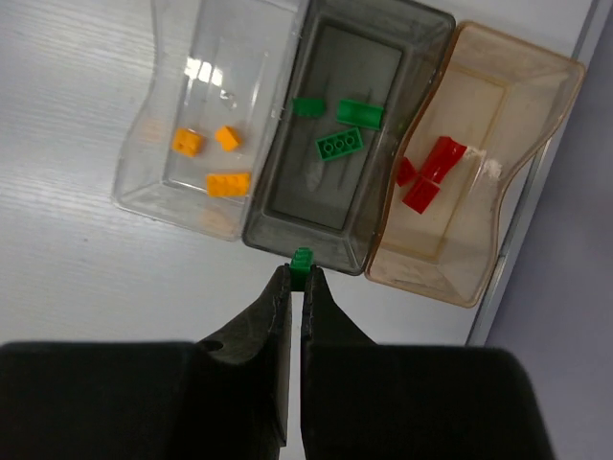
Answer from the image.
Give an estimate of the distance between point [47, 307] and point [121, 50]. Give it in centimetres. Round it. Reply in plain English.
Point [47, 307] and point [121, 50] sit about 22 cm from each other.

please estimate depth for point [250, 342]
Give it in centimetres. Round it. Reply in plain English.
The camera's distance to point [250, 342] comes out to 8 cm.

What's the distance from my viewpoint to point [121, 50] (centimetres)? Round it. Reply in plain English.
The depth of point [121, 50] is 26 cm.

